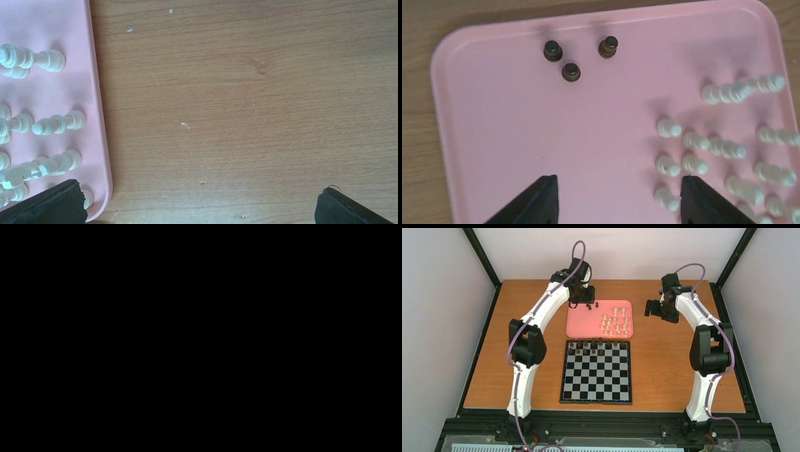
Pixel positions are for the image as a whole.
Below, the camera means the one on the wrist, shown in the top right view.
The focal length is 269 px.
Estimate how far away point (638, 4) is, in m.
0.25
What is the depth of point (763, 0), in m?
0.27
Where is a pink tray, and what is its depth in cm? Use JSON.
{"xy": [498, 128], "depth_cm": 21.5}
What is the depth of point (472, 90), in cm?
21.3
